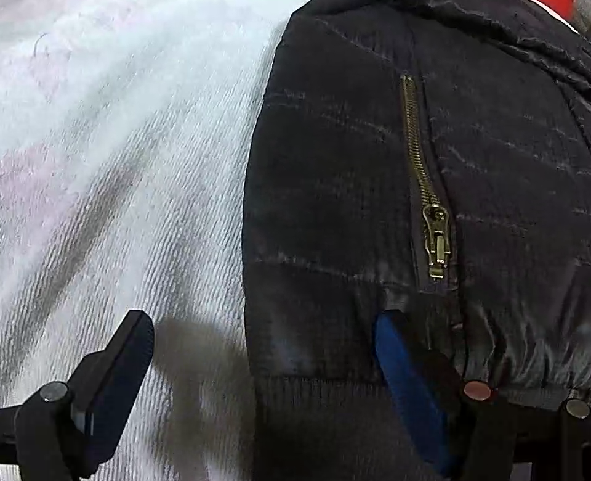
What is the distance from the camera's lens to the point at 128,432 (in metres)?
0.105

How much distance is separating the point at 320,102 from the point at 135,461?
0.542 feet

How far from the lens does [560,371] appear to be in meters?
0.122

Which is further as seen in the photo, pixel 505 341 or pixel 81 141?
pixel 81 141

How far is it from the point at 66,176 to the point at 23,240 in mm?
35

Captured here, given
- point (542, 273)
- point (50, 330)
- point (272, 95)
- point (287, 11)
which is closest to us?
point (50, 330)

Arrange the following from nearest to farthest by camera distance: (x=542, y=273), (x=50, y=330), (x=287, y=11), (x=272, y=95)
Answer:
(x=50, y=330), (x=542, y=273), (x=272, y=95), (x=287, y=11)

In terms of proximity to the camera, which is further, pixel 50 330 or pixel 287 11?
pixel 287 11

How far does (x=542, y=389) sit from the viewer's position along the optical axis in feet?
0.390

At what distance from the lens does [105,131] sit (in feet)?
0.510

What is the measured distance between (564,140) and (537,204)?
9.9cm

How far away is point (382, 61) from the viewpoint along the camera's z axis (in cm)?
20.2

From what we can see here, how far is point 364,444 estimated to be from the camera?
0.102 meters

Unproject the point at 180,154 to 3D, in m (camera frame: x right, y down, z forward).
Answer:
(-0.050, -0.038, 0.156)

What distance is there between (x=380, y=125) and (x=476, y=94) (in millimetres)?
96

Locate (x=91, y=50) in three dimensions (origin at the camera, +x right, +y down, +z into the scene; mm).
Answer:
(-123, -116, 183)

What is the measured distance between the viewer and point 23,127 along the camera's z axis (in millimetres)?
150

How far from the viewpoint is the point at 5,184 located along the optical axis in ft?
0.443

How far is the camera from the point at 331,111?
6.50 inches

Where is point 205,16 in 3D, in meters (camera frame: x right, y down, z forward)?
(-0.058, -0.151, 0.215)

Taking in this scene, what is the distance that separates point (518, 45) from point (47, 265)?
0.374 m

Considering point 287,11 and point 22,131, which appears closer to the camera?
point 22,131

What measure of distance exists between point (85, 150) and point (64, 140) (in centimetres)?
1.5
